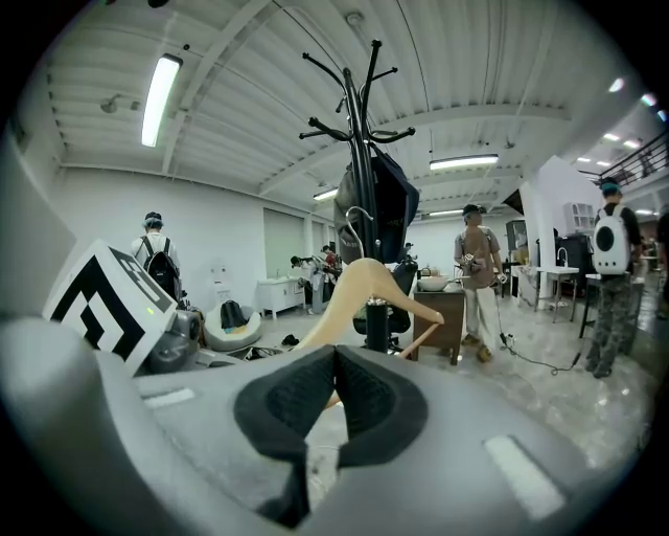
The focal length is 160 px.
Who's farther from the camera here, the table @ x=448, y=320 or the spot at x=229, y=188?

The spot at x=229, y=188

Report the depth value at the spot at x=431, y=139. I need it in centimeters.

193.6 centimeters

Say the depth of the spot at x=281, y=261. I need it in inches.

156.4 inches

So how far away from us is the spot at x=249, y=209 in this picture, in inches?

126.8 inches

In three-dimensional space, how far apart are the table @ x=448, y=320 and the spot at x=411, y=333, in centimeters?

92.8 centimeters

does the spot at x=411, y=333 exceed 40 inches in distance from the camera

Yes

